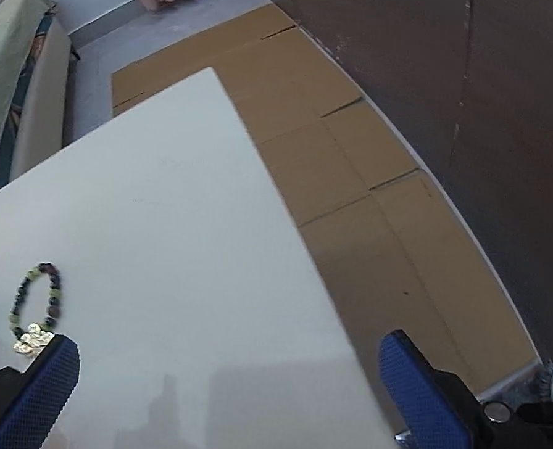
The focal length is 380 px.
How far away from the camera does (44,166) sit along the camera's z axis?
0.355m

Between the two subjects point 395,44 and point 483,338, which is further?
point 395,44

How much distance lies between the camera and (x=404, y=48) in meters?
0.635

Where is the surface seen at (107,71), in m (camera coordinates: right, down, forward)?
(-0.656, -0.615, 1.319)

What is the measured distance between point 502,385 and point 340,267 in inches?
14.93

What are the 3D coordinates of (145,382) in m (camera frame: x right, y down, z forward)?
(-0.079, 0.099, 0.212)

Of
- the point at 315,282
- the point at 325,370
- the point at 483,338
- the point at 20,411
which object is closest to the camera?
the point at 20,411

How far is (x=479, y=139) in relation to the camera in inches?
21.45

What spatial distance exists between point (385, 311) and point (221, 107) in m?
0.476

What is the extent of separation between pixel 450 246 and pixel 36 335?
675mm

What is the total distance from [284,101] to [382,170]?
34.6 cm

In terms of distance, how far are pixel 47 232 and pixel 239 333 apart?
0.213m

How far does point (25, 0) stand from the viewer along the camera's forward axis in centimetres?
99.1

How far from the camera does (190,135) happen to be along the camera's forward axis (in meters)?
0.314

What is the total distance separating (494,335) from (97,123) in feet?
4.116

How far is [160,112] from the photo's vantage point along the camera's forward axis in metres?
0.343

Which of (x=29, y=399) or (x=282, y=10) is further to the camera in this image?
(x=282, y=10)

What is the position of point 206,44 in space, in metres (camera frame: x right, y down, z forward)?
(-0.235, -0.647, 1.235)

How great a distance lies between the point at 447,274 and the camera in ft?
2.123

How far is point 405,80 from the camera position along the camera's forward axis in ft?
2.276

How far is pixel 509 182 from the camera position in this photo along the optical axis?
0.507m

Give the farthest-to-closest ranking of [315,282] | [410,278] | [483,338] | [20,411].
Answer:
[410,278]
[483,338]
[315,282]
[20,411]

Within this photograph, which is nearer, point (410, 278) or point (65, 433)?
point (65, 433)
